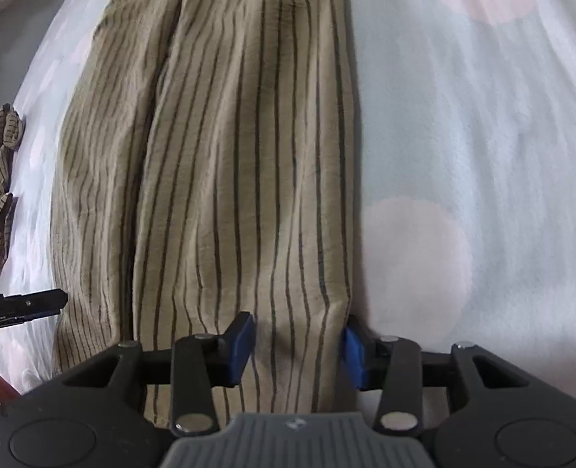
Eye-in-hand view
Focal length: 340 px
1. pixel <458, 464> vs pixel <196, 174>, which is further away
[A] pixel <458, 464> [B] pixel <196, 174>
[B] pixel <196, 174>
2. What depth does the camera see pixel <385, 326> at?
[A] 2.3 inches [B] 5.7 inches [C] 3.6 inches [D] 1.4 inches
[B] 5.7 inches
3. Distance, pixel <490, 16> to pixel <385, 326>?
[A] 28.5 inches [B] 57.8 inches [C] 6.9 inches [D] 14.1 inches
[C] 6.9 inches
